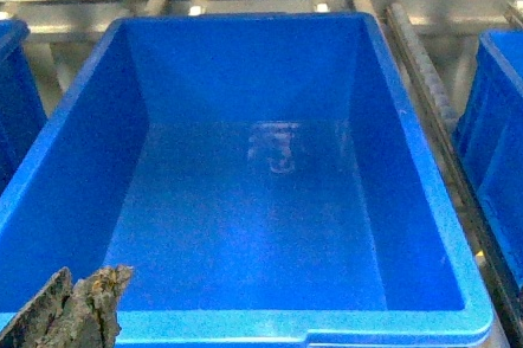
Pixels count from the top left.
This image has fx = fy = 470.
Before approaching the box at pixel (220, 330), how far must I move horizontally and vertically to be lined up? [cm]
Left: 4.3 centimetres, down: 14.7 centimetres

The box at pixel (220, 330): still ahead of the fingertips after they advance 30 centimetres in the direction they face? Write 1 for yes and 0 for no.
0

